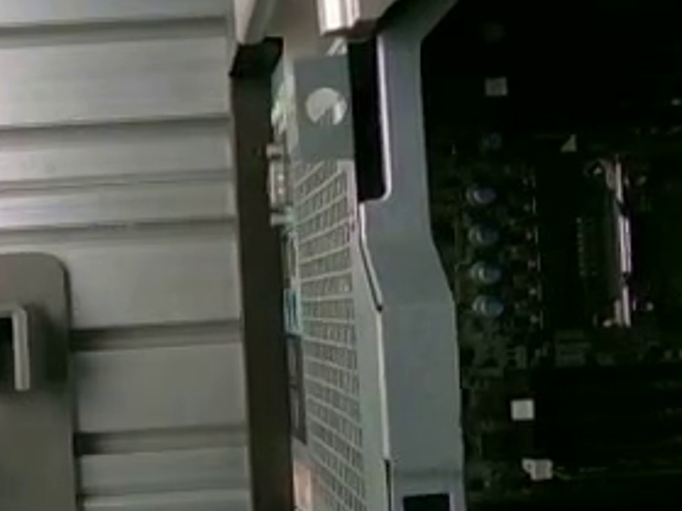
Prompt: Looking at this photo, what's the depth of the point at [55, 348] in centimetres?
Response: 35.5 centimetres

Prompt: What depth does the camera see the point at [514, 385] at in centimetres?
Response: 36.9 centimetres

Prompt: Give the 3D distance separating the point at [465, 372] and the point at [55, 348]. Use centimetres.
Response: 15.3 centimetres

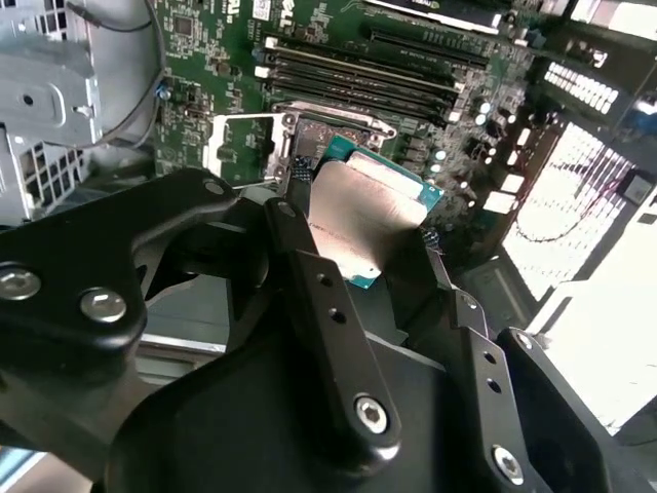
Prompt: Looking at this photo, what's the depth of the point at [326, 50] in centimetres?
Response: 29.7 centimetres

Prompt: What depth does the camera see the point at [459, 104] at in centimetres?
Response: 30.3 centimetres

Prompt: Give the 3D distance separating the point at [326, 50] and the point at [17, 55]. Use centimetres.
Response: 19.1 centimetres

